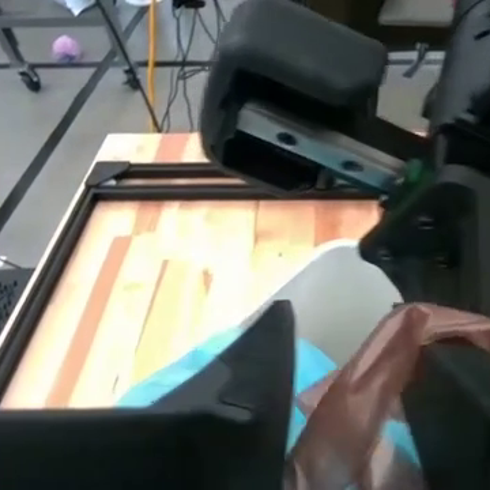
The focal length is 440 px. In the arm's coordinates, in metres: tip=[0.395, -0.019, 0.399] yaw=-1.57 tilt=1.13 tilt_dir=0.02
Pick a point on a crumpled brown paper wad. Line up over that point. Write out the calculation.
Crumpled brown paper wad: pixel (407, 357)
Going straight down, the gripper lands: below the image
Error right in the image ~ 0.010 m
Error up in the image ~ -0.016 m (measured in the arm's xy plane; from this camera angle, the point appears above the landing spot)
Image right, in the arm's axes = (cos(yaw), sin(yaw)) = (cos(-1.57), sin(-1.57)) = (0.001, -1.000)
Image up, in the arm's axes = (-sin(yaw), cos(yaw)) = (1.000, 0.001)
Move = error right * image right + error up * image up = 0.010 * (0.001, -1.000) + (-0.016) * (1.000, 0.001) = (-0.016, -0.010) m
Goal = tip + move = (0.395, -0.019) + (-0.016, -0.010) = (0.379, -0.029) m
Length of the move = sqrt((-0.016)**2 + (-0.010)**2) = 0.019 m
Lined up before moving (within 0.02 m)? 0.019 < 0.02, so yes
